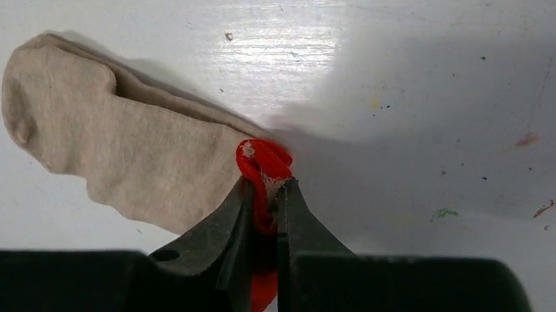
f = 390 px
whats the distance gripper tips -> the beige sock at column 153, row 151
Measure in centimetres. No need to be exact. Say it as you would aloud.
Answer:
six centimetres
